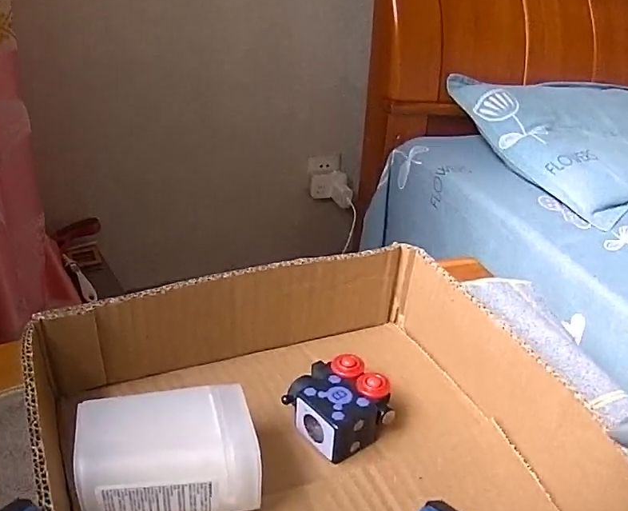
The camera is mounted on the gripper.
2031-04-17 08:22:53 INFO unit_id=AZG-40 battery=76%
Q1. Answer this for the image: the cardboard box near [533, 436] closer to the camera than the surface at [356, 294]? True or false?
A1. True.

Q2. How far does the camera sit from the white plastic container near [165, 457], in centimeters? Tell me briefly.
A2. The distance between the lens and the white plastic container near [165, 457] is 24.2 centimeters.

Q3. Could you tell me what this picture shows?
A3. An open cardboard box holding a white plastic container and a small dark toy-like cube with red round parts sits in a bedroom, beside a bed with blue floral bedding.

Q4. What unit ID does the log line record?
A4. The log line records the unit ID AZG-40.

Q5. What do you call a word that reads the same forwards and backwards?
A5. A palindrome

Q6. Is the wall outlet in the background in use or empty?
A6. It is in use, with a white plug and cable attached.

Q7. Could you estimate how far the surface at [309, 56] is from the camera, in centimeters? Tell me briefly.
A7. From where the picture was taken, the surface at [309, 56] is about 126.0 centimeters away.

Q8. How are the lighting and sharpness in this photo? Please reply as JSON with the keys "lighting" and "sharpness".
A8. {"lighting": "soft indoor light, with the wall in the background dimmer", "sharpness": "slightly soft but clear enough to make out the objects"}

